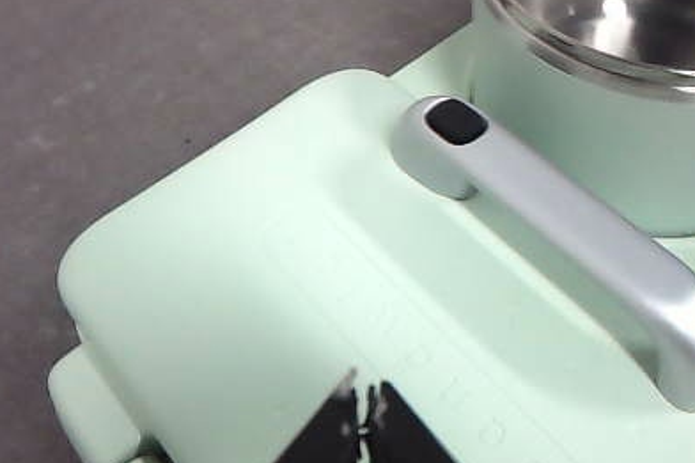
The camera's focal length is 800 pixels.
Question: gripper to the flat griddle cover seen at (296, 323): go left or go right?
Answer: left

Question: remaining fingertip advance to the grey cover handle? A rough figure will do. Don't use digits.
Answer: five inches

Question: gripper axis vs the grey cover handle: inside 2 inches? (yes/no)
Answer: no

